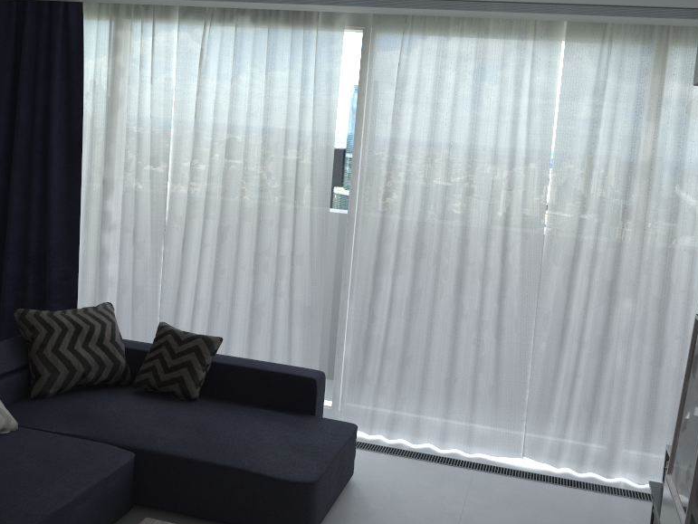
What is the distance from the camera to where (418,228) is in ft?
15.5

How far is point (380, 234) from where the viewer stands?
4.76 metres

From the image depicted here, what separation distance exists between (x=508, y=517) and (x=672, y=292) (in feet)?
5.02

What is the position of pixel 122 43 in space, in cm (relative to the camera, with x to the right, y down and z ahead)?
(-149, -143, 518)

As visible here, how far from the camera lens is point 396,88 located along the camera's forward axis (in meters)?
4.63

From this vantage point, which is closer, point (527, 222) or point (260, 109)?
point (527, 222)

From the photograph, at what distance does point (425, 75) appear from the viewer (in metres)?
4.66

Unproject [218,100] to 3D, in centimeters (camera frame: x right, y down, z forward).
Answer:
(-83, -103, 503)

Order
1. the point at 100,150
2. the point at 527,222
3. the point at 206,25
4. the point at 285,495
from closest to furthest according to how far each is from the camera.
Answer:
the point at 285,495 < the point at 527,222 < the point at 206,25 < the point at 100,150

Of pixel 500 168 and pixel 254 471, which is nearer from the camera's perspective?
pixel 254 471

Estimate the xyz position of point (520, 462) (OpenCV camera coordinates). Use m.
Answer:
(1.01, 1.18, 4.79)

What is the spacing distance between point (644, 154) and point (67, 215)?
3660 millimetres

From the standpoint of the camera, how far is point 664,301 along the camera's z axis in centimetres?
441

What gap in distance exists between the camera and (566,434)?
4.67 metres

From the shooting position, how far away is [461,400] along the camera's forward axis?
484 cm

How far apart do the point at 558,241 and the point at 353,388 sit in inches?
60.2

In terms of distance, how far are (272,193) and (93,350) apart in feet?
4.73

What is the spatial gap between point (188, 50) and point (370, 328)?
211 centimetres

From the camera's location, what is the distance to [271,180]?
5016 millimetres

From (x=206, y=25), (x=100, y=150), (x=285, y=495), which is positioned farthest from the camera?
(x=100, y=150)

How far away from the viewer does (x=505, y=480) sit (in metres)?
4.52

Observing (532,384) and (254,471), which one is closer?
(254,471)

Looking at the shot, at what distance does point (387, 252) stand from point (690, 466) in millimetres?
2239
